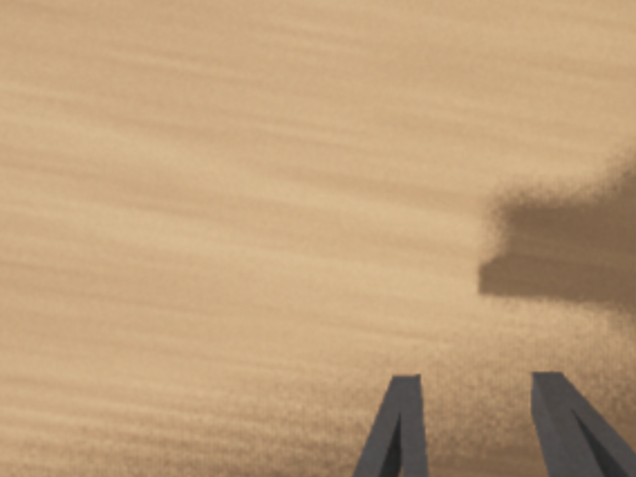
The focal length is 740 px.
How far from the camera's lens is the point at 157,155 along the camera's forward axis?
13.2 cm

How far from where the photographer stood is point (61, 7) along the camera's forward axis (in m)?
0.125

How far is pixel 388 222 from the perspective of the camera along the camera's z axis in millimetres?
132

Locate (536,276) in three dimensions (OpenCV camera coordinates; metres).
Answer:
(0.041, 0.007, 0.133)

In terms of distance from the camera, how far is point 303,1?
121mm

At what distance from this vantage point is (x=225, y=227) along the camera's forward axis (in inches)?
5.32

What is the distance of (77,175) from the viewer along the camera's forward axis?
134 millimetres

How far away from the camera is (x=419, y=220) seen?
13.2 cm

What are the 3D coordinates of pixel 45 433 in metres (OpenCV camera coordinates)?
(-0.055, 0.039, 0.153)

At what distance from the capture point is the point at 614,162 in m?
0.125

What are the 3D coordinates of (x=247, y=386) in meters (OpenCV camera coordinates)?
(-0.014, 0.029, 0.146)

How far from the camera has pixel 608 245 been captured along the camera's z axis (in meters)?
0.130
